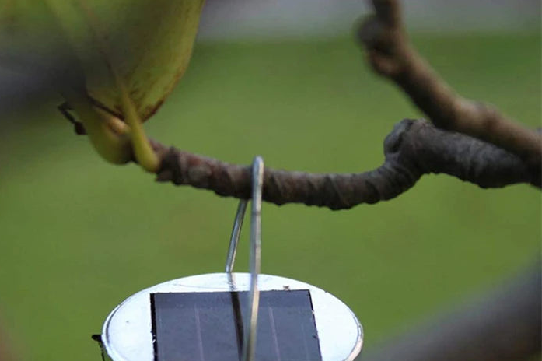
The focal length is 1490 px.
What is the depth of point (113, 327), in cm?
32.7
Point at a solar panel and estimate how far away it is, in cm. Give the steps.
Location: (224, 331)
Opposite edges: (154, 329), (316, 332)
Apparent span = √((316 − 154)² + (332 − 329)²) = 162 px
Real span ≈ 3.5 cm
Depth = focal length × real span ÷ apparent span = 1490 × 3.5 ÷ 162 = 32.2 cm
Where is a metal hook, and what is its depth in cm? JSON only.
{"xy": [255, 275], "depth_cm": 29.3}
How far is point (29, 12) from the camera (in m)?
0.232
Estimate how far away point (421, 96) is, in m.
0.230
